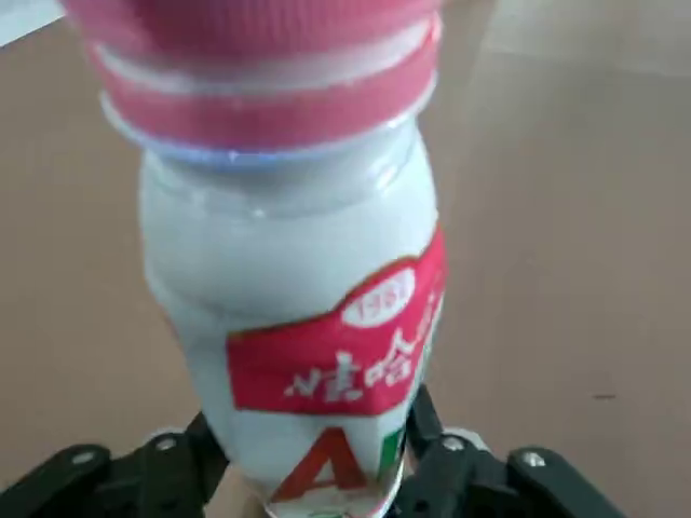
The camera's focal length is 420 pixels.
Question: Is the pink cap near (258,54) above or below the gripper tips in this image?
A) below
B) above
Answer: B

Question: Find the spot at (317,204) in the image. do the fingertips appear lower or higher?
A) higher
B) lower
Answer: B

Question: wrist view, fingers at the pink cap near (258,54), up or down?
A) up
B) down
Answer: A

